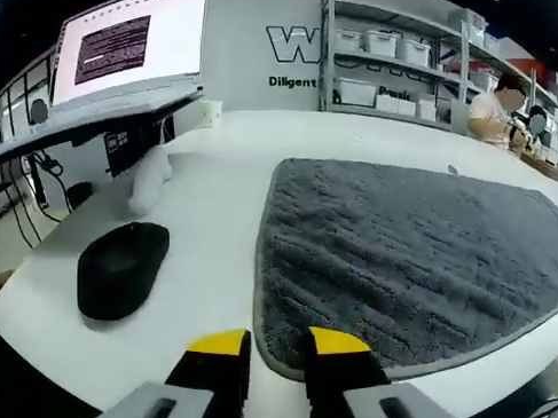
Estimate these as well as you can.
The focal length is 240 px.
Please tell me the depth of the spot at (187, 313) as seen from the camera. Roughly 14.7cm
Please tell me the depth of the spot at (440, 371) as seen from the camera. Roughly 7.4cm
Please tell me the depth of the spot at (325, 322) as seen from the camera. Roughly 11.4cm
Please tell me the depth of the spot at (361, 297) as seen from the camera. Roughly 12.0cm
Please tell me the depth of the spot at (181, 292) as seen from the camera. Roughly 16.5cm
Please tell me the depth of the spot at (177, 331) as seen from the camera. Roughly 13.6cm
